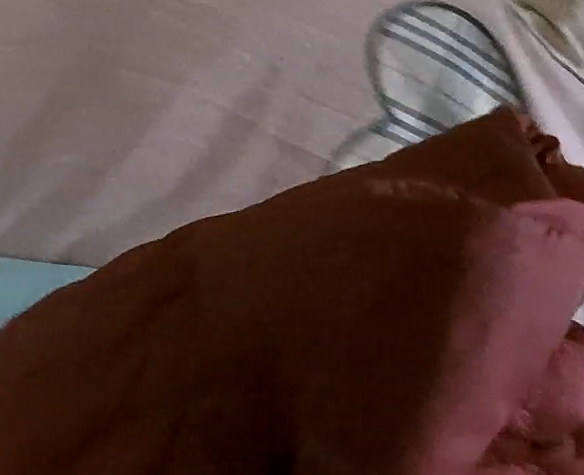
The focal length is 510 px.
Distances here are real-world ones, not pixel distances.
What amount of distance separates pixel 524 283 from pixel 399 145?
0.316 meters

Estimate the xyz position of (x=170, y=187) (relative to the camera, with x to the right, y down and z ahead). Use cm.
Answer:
(-9.5, -4.2, 39.7)

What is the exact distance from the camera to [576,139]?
0.401 meters

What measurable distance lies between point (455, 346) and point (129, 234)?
1.215ft

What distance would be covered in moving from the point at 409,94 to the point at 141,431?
12.96 inches

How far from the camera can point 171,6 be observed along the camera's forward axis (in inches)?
13.77

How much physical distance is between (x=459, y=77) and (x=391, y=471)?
0.358m

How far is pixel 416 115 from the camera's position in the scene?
381 millimetres

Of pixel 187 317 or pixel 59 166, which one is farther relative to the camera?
pixel 59 166

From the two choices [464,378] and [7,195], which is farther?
[7,195]

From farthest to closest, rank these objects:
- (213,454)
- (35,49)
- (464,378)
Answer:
(35,49) → (213,454) → (464,378)

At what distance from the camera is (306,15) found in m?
0.356

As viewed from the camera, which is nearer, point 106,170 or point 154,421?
point 154,421

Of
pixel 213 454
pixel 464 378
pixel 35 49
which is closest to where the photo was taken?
pixel 464 378

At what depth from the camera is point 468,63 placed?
371mm

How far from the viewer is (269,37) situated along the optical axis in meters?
0.359

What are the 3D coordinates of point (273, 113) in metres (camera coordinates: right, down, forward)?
(-0.014, -0.094, 0.377)

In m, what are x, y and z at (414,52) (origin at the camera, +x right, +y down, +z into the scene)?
(0.090, -0.145, 0.366)

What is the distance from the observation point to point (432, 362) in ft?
0.266

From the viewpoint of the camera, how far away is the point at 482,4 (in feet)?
1.198

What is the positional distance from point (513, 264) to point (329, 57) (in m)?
0.313

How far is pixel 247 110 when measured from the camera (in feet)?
1.233

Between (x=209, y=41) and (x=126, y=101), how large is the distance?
0.251 feet
